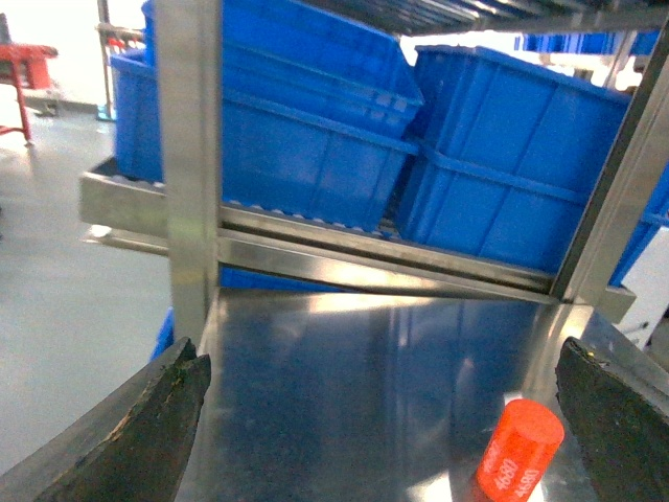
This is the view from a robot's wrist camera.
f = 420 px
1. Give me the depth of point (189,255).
Somewhere near 0.589 m.
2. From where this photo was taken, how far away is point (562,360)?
0.104 m or so.
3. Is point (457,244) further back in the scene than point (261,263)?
yes
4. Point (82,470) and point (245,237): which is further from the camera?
Point (245,237), by depth.
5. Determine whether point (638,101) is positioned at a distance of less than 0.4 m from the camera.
no
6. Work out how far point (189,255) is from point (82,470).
0.557 m or so.
